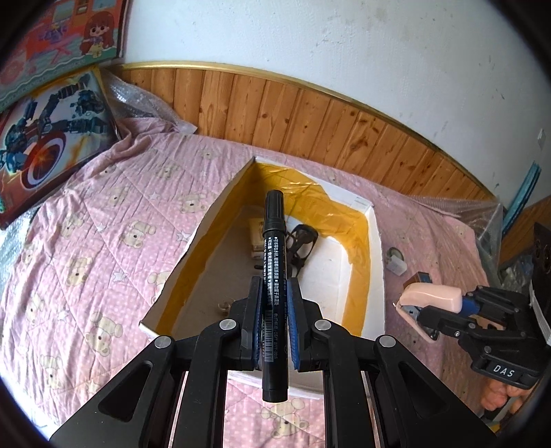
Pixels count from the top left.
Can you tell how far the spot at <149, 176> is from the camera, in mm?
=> About 414mm
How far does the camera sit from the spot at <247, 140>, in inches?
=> About 24.1in
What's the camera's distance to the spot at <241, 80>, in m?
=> About 0.475m
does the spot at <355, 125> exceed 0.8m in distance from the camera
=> Nope
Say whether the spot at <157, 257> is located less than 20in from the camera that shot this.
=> Yep
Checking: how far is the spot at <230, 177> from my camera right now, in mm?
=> About 482mm
